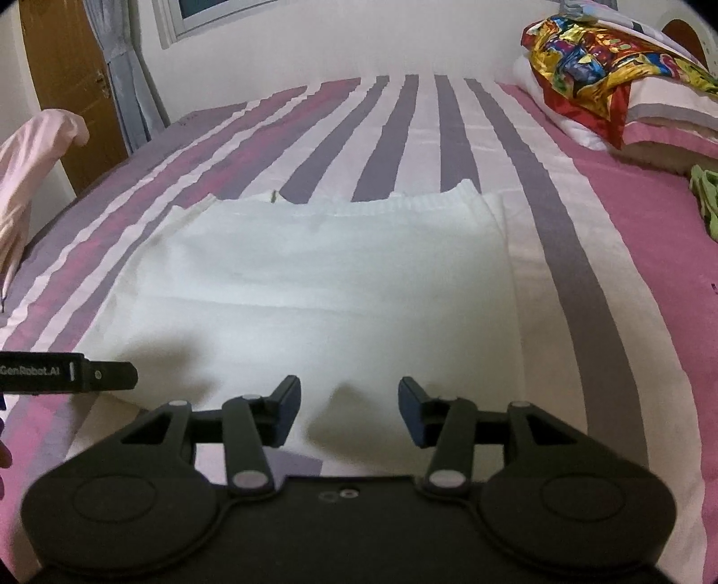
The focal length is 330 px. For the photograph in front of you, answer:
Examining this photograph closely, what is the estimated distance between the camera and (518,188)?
35.8 cm

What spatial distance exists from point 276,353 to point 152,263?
205 millimetres

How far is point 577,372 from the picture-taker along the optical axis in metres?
0.188

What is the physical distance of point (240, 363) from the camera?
23.0 centimetres

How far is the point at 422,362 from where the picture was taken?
21.2cm

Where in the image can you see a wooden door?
(67, 90)

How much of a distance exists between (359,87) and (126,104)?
104.9cm

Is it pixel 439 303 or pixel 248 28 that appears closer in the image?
pixel 439 303

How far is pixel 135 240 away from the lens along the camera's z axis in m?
0.415

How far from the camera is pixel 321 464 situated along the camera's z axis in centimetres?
17.5

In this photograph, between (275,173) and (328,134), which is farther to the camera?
(328,134)

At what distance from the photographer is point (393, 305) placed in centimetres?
25.0

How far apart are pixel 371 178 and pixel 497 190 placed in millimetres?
162

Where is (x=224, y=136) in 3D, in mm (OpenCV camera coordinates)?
(-328, -434, 730)

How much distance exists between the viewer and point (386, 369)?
0.213 metres

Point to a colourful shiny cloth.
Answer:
(606, 68)

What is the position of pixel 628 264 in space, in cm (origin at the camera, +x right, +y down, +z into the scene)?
(28.1, -4.2, 25.1)

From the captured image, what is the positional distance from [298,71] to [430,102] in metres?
0.689

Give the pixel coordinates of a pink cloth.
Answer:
[32,180]

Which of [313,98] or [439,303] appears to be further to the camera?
[313,98]
